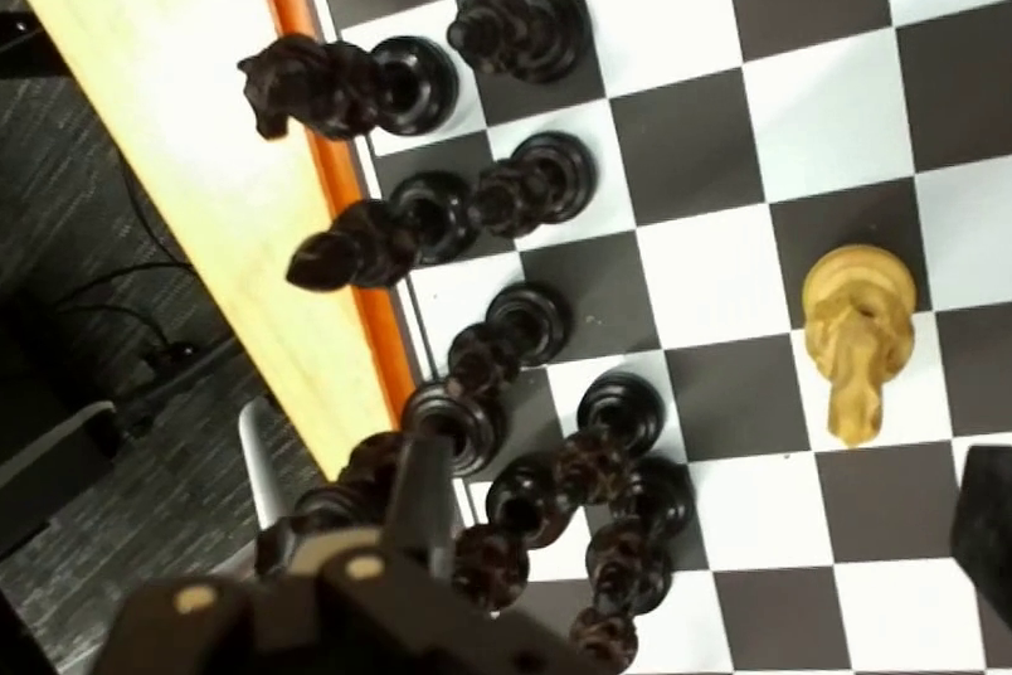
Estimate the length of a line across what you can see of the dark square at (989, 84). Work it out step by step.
Real size ≈ 3.8 cm
Opposite edges: (975, 9), (1003, 155)
Size in pixels = √((1003 − 975)² + (155 − 9)²) = 149 px
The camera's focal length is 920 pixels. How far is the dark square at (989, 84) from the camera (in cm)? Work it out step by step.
Distance = focal length × real size / size in pixels = 920 × 3.8 / 149 = 23.5 cm
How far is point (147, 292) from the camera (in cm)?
165.5
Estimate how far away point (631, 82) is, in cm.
27.0
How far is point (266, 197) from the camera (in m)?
0.341
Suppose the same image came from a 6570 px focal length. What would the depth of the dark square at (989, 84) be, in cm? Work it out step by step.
Distance = focal length × real size / size in pixels = 6570 × 3.8 / 149 = 167.6 cm
